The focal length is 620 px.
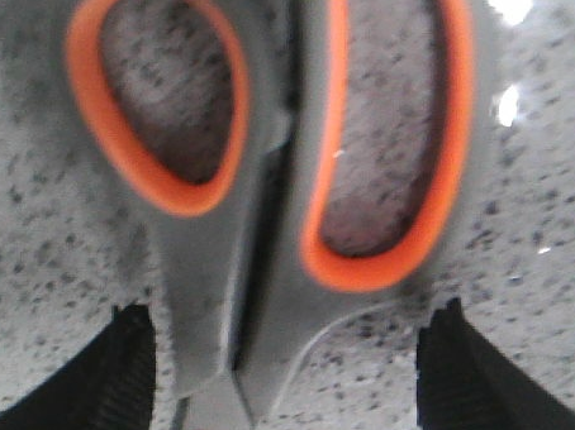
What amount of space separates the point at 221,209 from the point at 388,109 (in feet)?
0.12

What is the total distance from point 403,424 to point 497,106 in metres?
0.08

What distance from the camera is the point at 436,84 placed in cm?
11.4

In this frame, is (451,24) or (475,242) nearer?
(451,24)

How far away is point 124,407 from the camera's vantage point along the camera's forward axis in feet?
0.31

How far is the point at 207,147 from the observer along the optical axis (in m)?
0.12

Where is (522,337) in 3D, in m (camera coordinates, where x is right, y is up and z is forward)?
(0.050, -0.026, 0.135)

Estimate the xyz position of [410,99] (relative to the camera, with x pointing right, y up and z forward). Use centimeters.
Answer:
(2.3, 2.2, 11.6)

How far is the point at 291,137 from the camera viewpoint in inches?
4.56

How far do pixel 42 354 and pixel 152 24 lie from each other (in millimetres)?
82

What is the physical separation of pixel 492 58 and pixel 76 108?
0.08 m

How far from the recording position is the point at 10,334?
0.15 meters

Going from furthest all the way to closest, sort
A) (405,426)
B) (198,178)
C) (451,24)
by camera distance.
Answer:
(405,426)
(198,178)
(451,24)

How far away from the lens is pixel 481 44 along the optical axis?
0.11m

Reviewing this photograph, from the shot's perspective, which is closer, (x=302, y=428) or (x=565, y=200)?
(x=565, y=200)

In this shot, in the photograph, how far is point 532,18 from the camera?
0.11 m

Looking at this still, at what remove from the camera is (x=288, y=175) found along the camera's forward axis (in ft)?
0.39

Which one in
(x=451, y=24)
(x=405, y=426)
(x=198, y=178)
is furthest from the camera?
(x=405, y=426)

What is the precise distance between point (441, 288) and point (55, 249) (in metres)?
0.08

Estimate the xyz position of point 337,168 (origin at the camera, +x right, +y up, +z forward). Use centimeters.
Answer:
(1.0, 0.9, 12.4)

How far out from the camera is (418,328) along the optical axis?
137 millimetres

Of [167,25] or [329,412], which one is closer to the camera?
[167,25]
